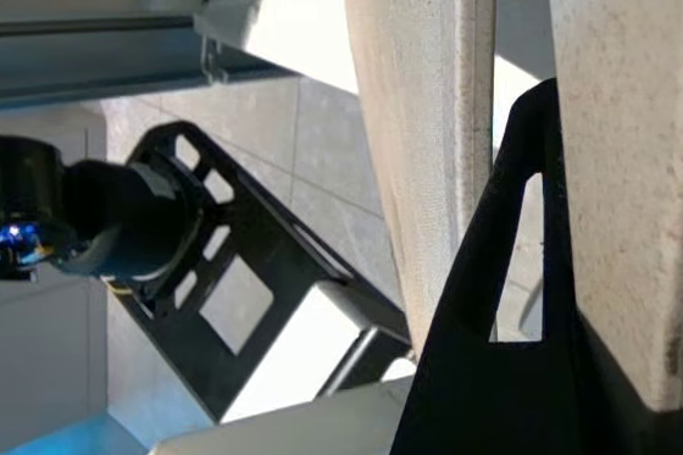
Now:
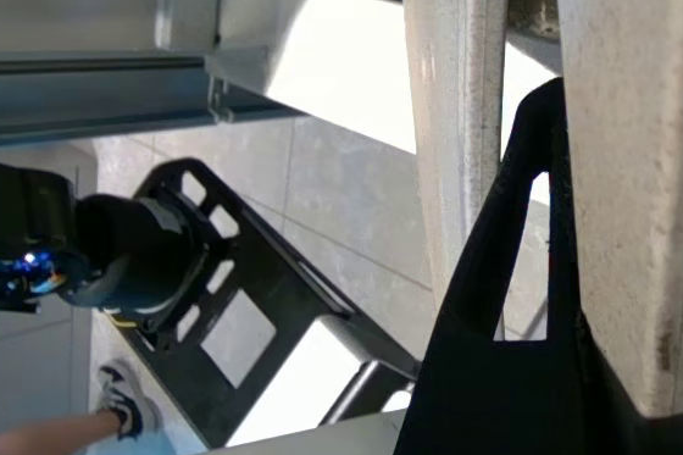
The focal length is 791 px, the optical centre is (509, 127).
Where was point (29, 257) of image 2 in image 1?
[13, 231]
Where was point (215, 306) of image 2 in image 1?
[212, 273]
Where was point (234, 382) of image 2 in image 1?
[234, 349]
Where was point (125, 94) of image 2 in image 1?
[113, 56]
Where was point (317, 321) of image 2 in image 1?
[315, 287]
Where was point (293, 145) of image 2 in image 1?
[300, 104]
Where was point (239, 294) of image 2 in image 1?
[236, 260]
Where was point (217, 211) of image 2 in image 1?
[212, 176]
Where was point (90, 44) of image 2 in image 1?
[74, 5]
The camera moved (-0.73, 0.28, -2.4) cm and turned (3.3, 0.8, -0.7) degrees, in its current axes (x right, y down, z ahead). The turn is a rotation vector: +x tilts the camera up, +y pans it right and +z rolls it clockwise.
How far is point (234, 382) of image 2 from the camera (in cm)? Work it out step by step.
In image 1: (234, 349)
Lens distortion: small
With the camera's turn undone = (234, 349) rotated by (-3.3, -0.8, 0.7) degrees = (213, 397)
Parallax in x = 213 − 234 = -21 px
Pixels from centre = 213 − 509 = -296 px
Depth = (focal length × move right − pixels from centre × move ahead) / parallax = (791 × (-0.73) − (-296) × (-2.4)) / (-21) = (-577.43 − 710.4) / (-21) = -1287.83 / (-21) = 61.3 cm
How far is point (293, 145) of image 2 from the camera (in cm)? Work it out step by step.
In image 1: (300, 104)
Lens distortion: small
With the camera's turn undone = (300, 104) rotated by (-3.3, -0.8, 0.7) degrees = (288, 147)
Parallax in x = 288 − 293 = -5 px, too small to triangulate
Depth by eye ≈ 196.3 cm
